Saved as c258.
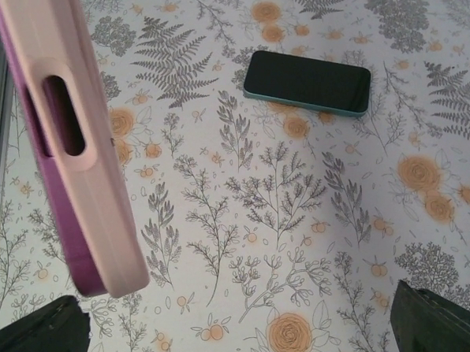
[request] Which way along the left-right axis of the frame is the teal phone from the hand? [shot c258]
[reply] right
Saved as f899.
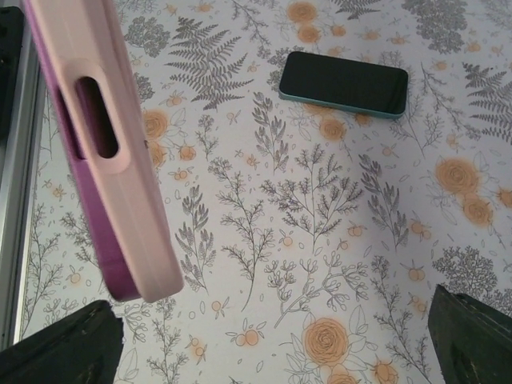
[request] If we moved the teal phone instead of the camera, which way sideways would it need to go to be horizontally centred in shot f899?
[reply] left
